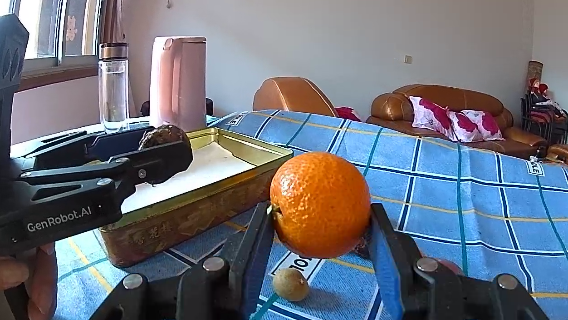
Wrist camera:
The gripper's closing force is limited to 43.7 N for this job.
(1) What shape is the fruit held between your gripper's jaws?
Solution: The fruit is round, like a ball.
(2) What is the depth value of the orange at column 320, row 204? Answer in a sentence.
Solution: The estimated depth of the orange at column 320, row 204 from the camera is 9.9 cm.
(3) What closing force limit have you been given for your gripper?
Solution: The closing force limit is 43.7 N.
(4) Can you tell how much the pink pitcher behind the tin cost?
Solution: No, I can't tell from the photo what the pink pitcher cost.
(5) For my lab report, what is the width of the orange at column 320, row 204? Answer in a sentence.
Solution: The estimated width of the orange at column 320, row 204 is 3.9 cm.
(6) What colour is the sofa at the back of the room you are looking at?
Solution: The sofa is brown.
